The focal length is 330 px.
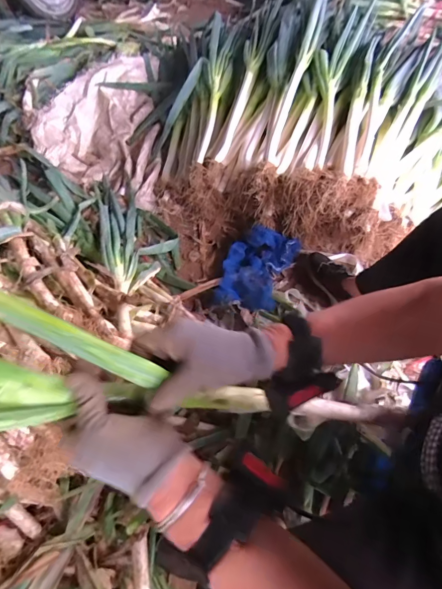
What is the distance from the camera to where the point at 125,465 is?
0.276 metres

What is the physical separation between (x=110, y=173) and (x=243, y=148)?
0.478 meters

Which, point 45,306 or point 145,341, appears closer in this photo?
point 145,341

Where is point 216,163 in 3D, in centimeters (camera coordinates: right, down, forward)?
(-0.6, -39.0, 98.8)

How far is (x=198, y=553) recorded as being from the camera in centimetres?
25.2

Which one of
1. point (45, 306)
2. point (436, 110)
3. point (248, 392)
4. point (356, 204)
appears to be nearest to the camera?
point (248, 392)

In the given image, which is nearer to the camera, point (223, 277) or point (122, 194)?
point (223, 277)

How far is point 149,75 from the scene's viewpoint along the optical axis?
134.5 cm

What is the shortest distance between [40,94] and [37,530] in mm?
1381

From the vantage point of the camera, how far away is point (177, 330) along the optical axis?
315mm

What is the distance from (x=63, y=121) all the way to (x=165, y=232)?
1.959 ft

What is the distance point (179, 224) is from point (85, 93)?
649 millimetres

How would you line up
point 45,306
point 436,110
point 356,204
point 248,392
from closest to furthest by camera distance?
point 248,392
point 45,306
point 356,204
point 436,110

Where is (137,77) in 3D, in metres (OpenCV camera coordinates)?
(-0.320, -0.853, 1.317)

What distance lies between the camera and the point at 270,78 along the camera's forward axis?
103.9 centimetres

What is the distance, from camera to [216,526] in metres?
0.260

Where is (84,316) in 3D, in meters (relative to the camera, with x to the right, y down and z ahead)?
(-0.239, 0.038, 0.617)

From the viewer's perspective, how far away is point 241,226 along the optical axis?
105.9 cm

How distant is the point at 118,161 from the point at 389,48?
0.981 metres

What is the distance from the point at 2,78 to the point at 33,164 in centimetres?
47.1

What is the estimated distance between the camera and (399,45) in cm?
102.2

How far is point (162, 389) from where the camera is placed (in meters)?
0.306

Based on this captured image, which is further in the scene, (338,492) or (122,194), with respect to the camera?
(122,194)
